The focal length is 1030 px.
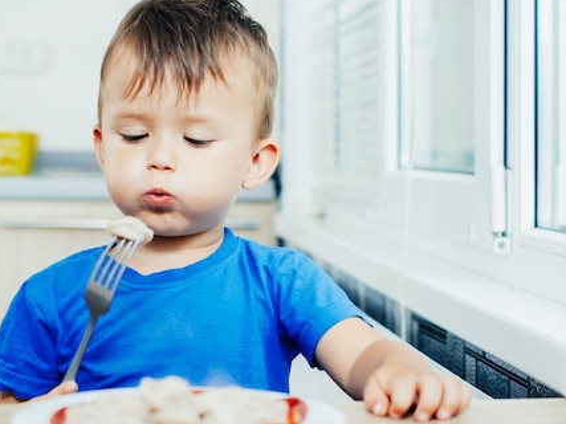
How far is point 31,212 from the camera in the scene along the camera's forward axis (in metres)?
2.86

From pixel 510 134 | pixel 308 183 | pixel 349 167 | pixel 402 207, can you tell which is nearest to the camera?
pixel 510 134

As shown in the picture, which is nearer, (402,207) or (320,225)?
(402,207)

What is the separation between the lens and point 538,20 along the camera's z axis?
1.37 m

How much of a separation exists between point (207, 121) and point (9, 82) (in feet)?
8.42

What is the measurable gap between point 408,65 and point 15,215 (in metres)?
1.35

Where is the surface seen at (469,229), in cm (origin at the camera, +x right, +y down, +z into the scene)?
(28, 3, 153)

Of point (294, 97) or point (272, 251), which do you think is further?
point (294, 97)

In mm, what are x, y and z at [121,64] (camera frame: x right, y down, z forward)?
(-180, -164, 1140)

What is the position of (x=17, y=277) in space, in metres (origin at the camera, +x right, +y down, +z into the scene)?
(-0.74, 0.18, 2.84)

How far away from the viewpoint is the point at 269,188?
294 centimetres

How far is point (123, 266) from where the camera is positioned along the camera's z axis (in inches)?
35.4

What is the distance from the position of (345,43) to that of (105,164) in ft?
4.59

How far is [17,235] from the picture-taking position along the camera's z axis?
9.35 feet

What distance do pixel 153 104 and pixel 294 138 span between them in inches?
73.5

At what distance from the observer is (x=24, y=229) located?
112 inches

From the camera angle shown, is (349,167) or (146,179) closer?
(146,179)

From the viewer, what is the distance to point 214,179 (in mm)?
1118

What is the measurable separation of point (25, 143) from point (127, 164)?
7.48 feet

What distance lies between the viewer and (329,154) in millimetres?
2577

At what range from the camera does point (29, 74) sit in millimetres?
3519

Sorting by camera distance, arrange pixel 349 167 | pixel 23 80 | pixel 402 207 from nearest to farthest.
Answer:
pixel 402 207, pixel 349 167, pixel 23 80

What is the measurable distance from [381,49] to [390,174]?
0.25m
